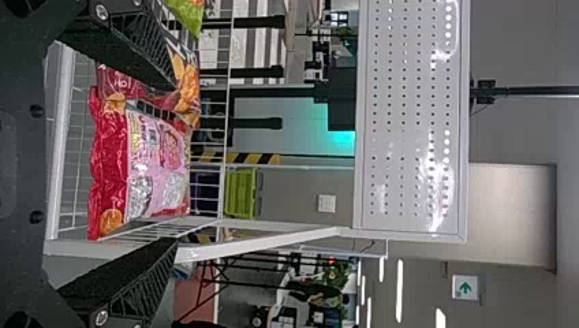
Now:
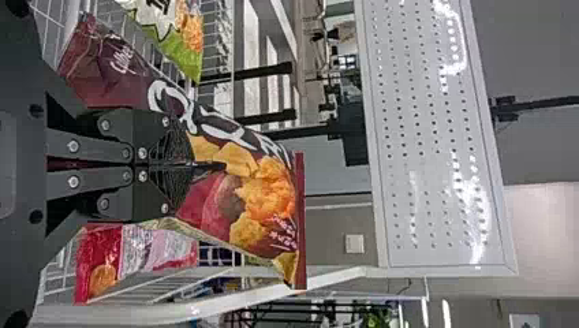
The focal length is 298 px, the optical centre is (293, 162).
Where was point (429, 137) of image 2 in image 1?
[412, 117]
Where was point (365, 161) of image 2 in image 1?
[347, 128]
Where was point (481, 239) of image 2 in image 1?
[442, 212]
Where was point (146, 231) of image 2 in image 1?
[148, 181]
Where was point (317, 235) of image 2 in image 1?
[292, 193]
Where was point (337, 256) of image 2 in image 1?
[310, 214]
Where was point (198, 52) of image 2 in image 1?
[200, 6]
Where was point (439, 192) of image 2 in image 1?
[413, 167]
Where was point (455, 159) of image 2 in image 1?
[431, 140]
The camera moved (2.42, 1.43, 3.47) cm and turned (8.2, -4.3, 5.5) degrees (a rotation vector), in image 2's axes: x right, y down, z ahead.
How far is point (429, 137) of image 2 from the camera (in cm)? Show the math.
In image 1: (412, 117)
Lens distortion: small
Corrected for the turn = (412, 117) rotated by (-8.2, 4.3, -5.5) degrees = (434, 147)
Shift in y = 147 - 137 = 10 px
Pixels from centre = 147 - 162 = -15 px
Depth = (focal length · move down - pixels from centre · move ahead) / shift = (298 · 1.43 - (-15) · 3.47) / 10 = (426.14 - (-52.05)) / 10 = 478.19 / 10 = 47.8 cm
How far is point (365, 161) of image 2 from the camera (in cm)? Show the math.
In image 1: (347, 128)
Lens distortion: small
Corrected for the turn = (347, 128) rotated by (-8.2, 4.3, -5.5) degrees = (368, 164)
Shift in x = 368 - 365 = 3 px, too small to triangulate
Depth by eye ≈ 154.8 cm
